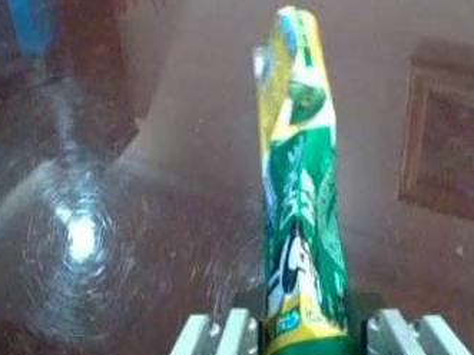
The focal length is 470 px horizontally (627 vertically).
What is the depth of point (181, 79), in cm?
40.4
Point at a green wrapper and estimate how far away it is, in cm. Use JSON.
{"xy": [295, 219], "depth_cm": 21.0}
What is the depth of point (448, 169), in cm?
31.5
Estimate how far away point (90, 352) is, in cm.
23.1
